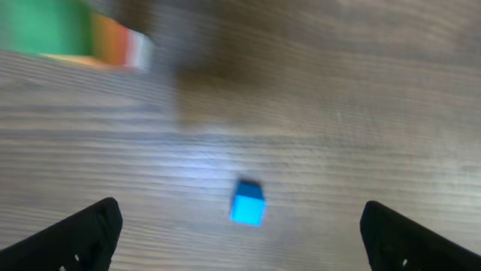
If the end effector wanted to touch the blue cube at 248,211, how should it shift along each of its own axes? right by 0.6cm, then down by 8.5cm, then forward by 8.7cm
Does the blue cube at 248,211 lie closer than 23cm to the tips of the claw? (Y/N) Y
